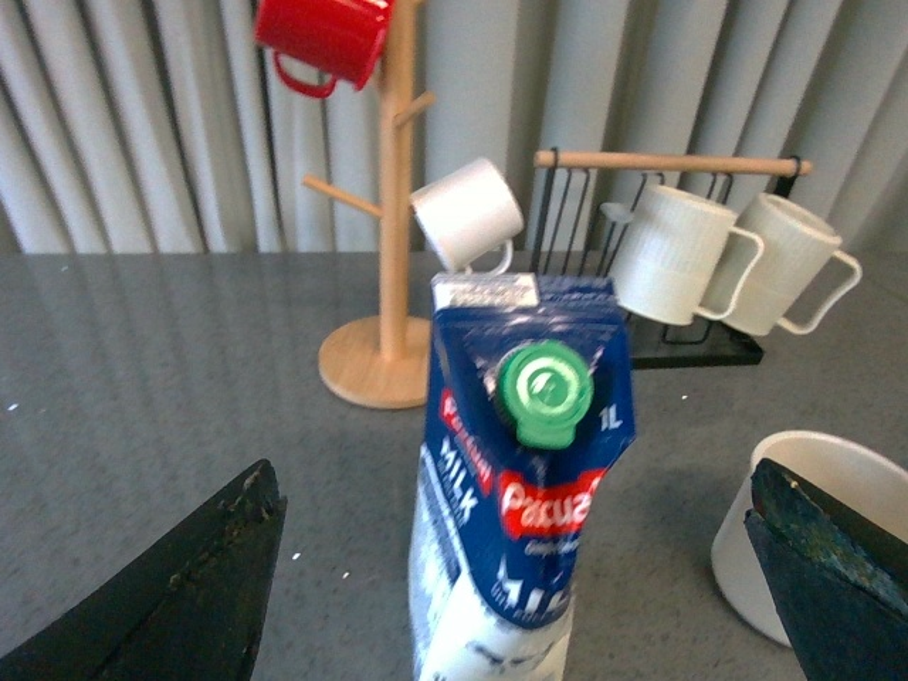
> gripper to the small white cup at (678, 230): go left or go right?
right
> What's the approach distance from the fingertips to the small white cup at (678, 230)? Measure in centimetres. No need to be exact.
roughly 34 centimetres
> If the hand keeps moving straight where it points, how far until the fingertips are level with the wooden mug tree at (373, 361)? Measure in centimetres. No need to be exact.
roughly 33 centimetres
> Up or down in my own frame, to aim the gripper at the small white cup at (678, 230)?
down
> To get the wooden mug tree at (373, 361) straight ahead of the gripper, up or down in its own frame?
down
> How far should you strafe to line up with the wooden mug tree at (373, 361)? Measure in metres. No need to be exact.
left: 0.08 metres
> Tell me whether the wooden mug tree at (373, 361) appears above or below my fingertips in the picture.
above
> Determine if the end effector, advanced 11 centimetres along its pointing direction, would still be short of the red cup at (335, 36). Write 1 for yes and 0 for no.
1
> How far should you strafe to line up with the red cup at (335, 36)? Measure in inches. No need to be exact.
left: 3 inches
